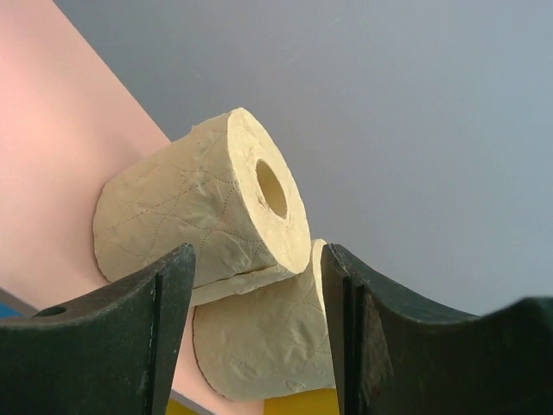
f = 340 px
From where this photo was taken, how far away is the pink board located at (52, 130)?
=> Around 8.6 inches.
How far into the scene is the spot at pixel (40, 296), counting from the camera?
=> Around 6.9 inches.
I want the one farther from the camera, the spot at pixel (319, 224) or the spot at pixel (15, 254).
=> The spot at pixel (319, 224).
